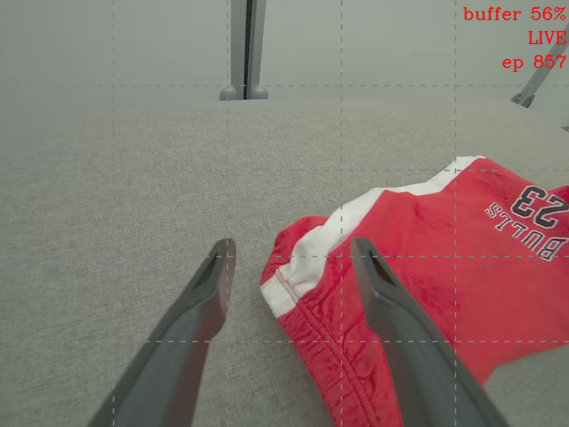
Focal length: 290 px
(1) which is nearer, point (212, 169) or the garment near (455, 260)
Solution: garment near (455, 260)
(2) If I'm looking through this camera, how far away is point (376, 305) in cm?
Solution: 7.9
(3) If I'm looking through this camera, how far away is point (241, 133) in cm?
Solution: 30.7
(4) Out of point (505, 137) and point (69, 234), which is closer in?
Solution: point (69, 234)
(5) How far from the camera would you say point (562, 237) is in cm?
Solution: 20.0
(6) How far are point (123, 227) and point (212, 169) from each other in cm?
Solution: 8.7
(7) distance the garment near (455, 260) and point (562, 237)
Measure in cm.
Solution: 11.8
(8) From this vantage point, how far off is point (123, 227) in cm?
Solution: 20.2
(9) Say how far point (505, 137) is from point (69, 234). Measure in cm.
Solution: 52.3
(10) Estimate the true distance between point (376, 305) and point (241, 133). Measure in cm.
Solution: 26.2
